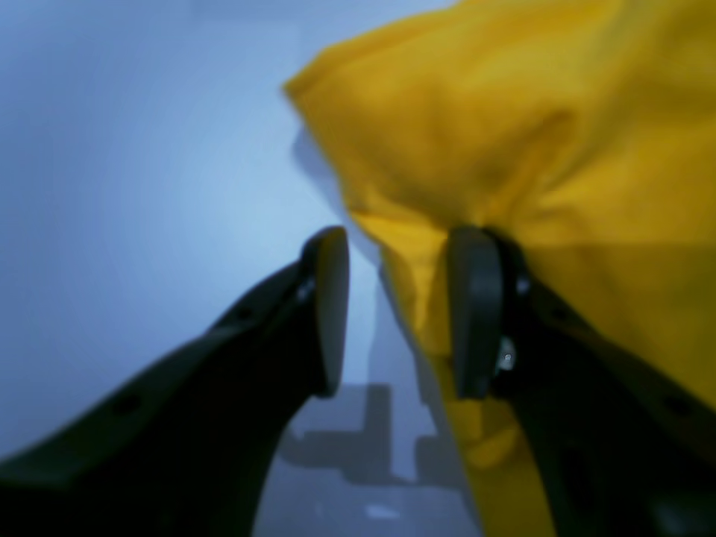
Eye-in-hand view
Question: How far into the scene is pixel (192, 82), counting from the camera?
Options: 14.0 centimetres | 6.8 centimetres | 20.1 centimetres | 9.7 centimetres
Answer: 14.0 centimetres

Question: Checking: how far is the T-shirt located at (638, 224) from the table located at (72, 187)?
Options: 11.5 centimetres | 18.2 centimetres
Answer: 18.2 centimetres

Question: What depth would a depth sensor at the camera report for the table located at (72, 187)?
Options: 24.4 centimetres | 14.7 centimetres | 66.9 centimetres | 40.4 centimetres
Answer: 14.7 centimetres

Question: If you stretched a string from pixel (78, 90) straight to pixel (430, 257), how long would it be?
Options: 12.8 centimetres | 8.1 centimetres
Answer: 12.8 centimetres

